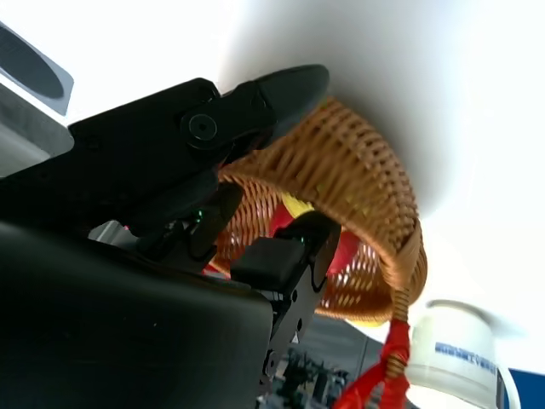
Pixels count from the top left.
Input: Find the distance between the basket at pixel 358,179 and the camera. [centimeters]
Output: I'd estimate 16.3 cm.
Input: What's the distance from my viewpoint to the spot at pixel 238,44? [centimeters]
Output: The depth is 19.3 cm.
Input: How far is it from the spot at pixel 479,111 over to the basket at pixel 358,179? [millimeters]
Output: Estimated: 78 mm.
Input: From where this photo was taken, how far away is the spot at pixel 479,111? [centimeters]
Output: Roughly 17.4 cm from the viewpoint.
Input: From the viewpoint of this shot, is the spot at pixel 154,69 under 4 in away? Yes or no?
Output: no
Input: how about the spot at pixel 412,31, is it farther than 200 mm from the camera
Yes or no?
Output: no
